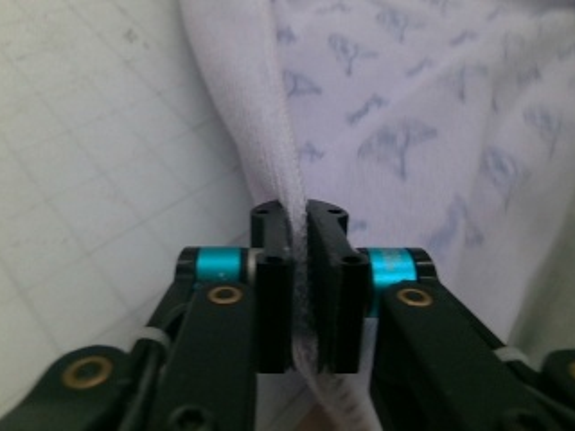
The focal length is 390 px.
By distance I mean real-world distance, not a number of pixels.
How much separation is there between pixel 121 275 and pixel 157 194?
3.2 cm

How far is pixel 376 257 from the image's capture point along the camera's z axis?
8.4 cm

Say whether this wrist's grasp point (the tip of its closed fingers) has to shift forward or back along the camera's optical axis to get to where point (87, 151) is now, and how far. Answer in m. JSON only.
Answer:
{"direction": "forward", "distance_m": 0.021}

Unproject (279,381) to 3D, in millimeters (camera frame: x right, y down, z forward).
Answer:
(-2, 42, 98)

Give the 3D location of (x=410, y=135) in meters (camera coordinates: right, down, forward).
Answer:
(0.052, -0.034, 0.171)

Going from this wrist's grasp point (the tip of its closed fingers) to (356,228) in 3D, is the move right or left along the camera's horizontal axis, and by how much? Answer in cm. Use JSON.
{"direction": "right", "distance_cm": 2.2}

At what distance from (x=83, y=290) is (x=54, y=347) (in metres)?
0.017

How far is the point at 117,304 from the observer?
10.9 cm

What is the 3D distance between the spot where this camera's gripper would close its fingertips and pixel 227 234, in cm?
2.7

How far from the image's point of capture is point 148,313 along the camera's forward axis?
11.0cm

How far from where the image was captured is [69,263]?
0.112m

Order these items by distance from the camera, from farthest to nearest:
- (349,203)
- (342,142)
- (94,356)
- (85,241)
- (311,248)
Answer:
(342,142)
(349,203)
(85,241)
(311,248)
(94,356)

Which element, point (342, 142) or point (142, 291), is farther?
point (342, 142)

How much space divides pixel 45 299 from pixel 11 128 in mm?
69

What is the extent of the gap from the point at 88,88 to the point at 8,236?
0.070 metres

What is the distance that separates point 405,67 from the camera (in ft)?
0.653

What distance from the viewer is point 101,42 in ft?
0.551

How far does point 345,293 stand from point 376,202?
70mm

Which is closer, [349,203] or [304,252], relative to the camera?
[304,252]

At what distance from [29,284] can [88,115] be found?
70 mm

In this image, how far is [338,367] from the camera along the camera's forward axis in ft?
0.265

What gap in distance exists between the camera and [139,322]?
0.108 m

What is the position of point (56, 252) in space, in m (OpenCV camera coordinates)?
(-0.070, 0.011, 0.113)

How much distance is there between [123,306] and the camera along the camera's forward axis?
0.359 ft

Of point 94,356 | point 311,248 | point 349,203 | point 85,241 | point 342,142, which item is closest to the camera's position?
point 94,356

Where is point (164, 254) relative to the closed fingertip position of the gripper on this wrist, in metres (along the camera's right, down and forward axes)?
(-0.040, 0.005, 0.007)

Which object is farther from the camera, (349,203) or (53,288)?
(349,203)
